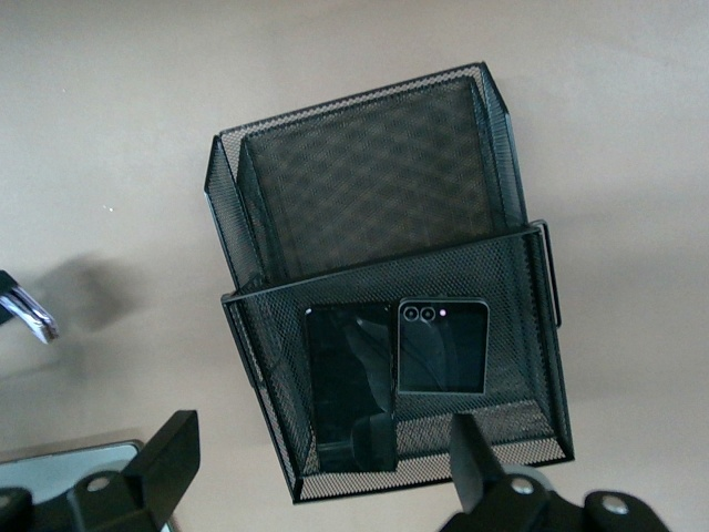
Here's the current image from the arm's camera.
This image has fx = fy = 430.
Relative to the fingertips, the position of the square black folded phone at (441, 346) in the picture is higher.
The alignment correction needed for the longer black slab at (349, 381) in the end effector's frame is 6 millimetres to the right and 60 millimetres down.
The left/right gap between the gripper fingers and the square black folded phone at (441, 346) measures 80 millimetres to the right.
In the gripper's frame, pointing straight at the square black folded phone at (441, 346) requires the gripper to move down.
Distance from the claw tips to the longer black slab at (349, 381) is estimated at 204 millimetres.
